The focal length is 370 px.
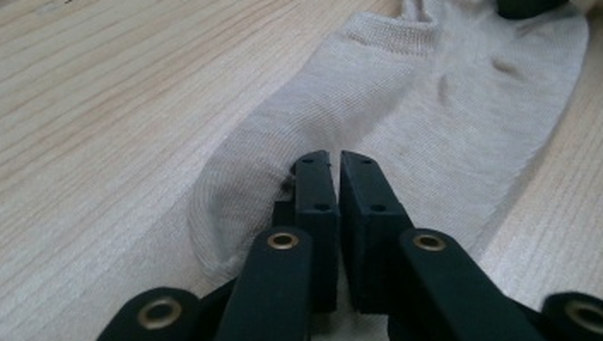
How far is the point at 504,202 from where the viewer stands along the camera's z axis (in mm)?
123

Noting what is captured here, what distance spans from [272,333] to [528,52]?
147 millimetres

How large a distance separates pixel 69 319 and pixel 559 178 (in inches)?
6.19

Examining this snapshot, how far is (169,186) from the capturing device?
114mm

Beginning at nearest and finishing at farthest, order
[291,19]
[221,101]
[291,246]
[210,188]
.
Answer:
[291,246], [210,188], [221,101], [291,19]

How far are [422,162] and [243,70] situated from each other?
73 millimetres

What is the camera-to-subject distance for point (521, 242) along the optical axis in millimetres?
117

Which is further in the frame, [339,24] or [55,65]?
[339,24]

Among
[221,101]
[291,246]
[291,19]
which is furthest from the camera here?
[291,19]

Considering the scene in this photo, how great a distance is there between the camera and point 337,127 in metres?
0.102

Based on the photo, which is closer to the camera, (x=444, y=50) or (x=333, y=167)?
(x=333, y=167)

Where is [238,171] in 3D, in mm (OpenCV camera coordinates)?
(-15, 0, 90)

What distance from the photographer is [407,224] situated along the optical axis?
72 mm

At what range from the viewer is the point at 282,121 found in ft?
0.318

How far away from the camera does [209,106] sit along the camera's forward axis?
12.8cm

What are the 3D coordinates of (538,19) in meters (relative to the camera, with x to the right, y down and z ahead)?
(0.098, -0.063, 0.152)

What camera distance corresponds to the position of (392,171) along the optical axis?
103mm

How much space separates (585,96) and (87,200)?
185mm

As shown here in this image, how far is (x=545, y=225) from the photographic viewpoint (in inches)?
4.73

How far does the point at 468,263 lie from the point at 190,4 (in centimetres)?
14.2

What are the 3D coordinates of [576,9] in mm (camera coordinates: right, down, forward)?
(115, -68, 154)

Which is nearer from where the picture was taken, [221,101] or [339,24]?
[221,101]

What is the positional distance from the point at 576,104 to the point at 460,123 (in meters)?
0.068
